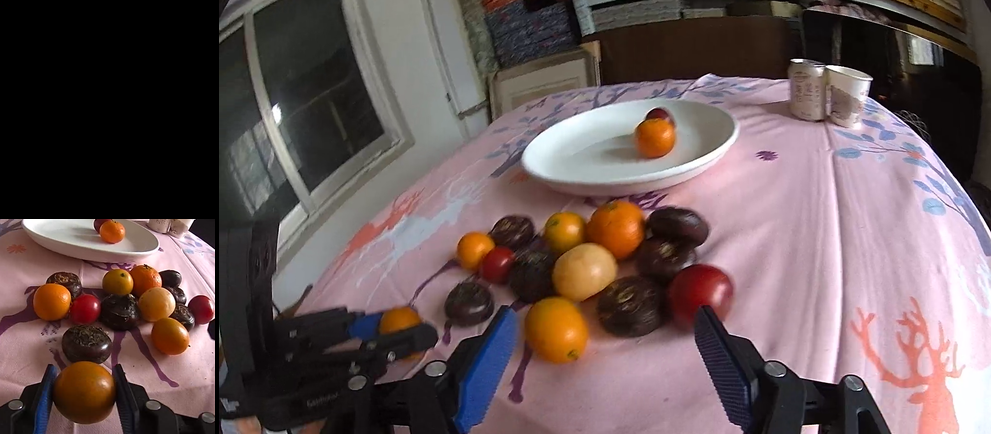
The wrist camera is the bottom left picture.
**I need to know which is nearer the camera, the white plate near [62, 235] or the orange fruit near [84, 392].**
The orange fruit, it seems.

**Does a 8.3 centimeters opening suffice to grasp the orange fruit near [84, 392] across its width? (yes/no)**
Yes.

